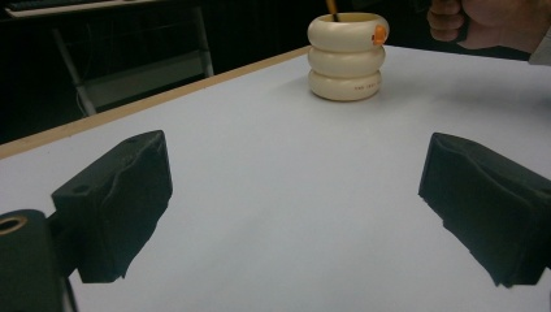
Report the depth value at the spot at pixel (359,281). Roughly is fine. Approx. 17 centimetres
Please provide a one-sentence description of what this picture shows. An open dark gripper faces a white tabletop on which a cream, ringed container holding a slender stick stands, with part of a person's hand visible at the upper right.
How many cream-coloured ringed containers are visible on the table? One
quick q: the spot at pixel (207,115) farther from cam than the spot at pixel (79,204)? Yes
nearer the camera? the spot at pixel (264,86) or the cup at (348,59) The cup at (348,59)
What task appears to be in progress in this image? Apparently, tabletop manipulation involving a cream container
what depth is the spot at pixel (295,232) at
Roughly is fine. Approx. 21 centimetres
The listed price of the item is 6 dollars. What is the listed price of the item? 6 dollars
